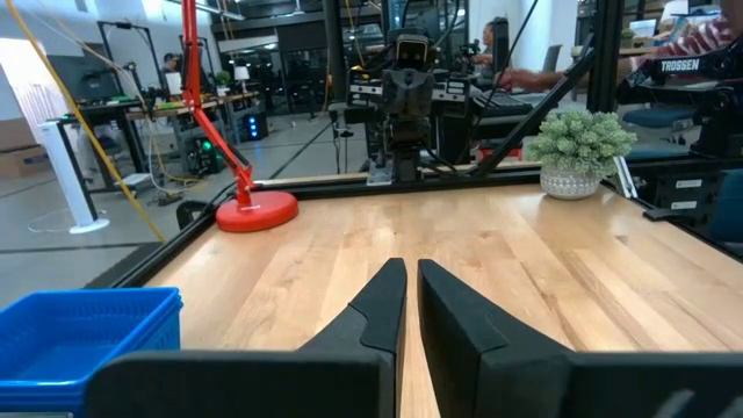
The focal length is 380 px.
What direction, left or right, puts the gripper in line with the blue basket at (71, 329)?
Left.
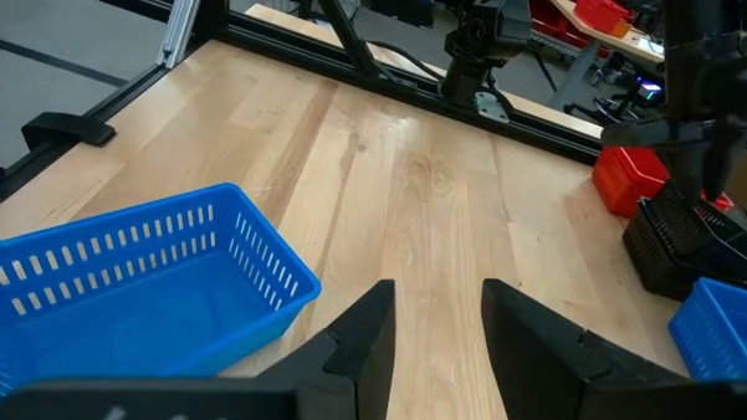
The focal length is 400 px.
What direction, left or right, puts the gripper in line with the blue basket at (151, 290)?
Left.
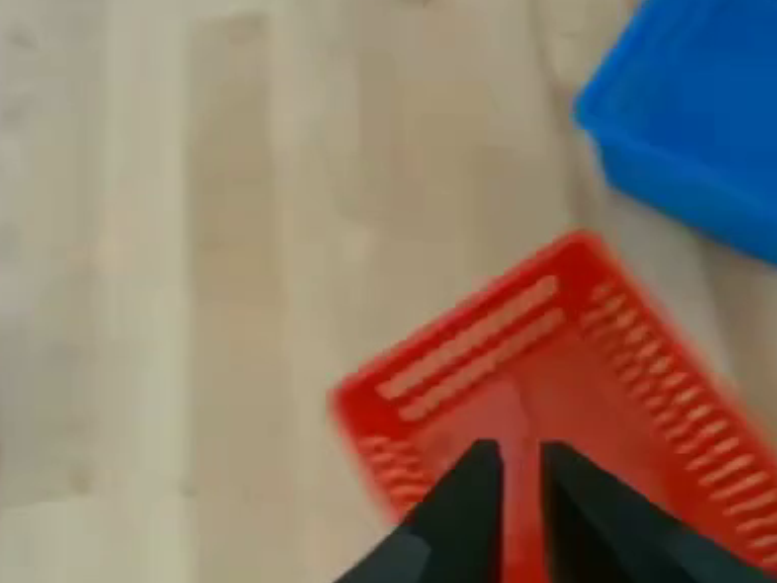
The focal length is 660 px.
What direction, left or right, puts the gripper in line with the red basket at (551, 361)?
Right.
